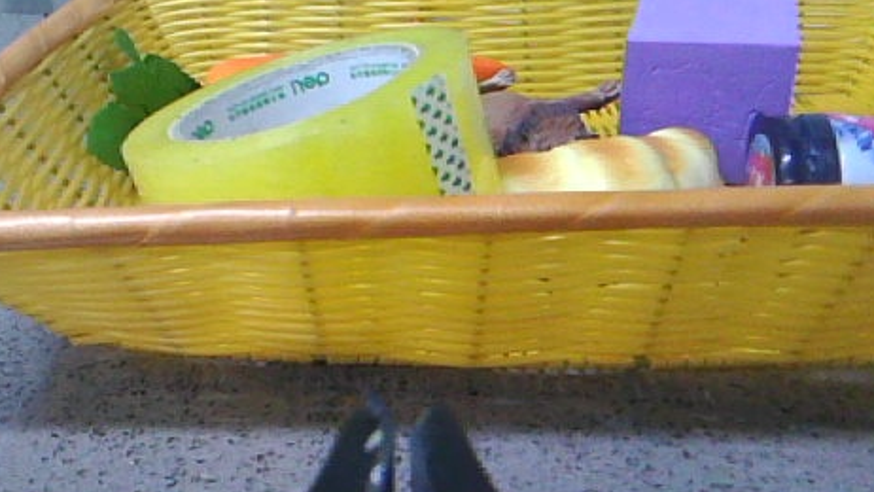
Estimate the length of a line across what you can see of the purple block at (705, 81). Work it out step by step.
Physical size ≈ 6.1 cm
Opposite edges: (625, 73), (794, 91)
Apparent size = √((794 - 625)² + (91 - 73)²) = 170 px
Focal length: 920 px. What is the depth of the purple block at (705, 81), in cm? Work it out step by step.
Depth = focal length · physical size / apparent size = 920 · 6.1 / 170 = 33.0 cm
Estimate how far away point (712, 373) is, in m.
0.268
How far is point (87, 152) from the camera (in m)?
0.346
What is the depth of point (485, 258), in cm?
22.6
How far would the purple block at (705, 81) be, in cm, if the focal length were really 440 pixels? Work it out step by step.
Depth = focal length · physical size / apparent size = 440 · 6.1 / 170 = 15.8 cm
